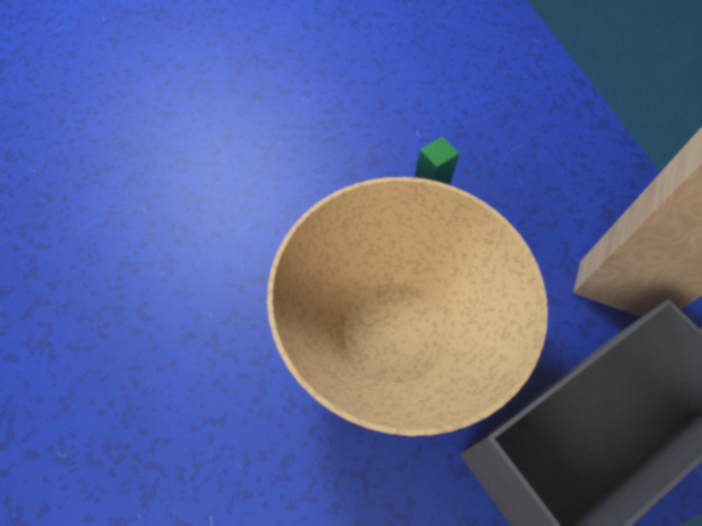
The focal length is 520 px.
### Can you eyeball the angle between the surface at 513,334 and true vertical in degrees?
28

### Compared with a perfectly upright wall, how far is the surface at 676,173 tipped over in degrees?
0

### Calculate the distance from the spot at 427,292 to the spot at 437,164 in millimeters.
95

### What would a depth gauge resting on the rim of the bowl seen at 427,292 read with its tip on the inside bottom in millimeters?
71

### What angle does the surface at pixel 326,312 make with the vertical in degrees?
36

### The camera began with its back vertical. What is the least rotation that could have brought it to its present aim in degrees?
63

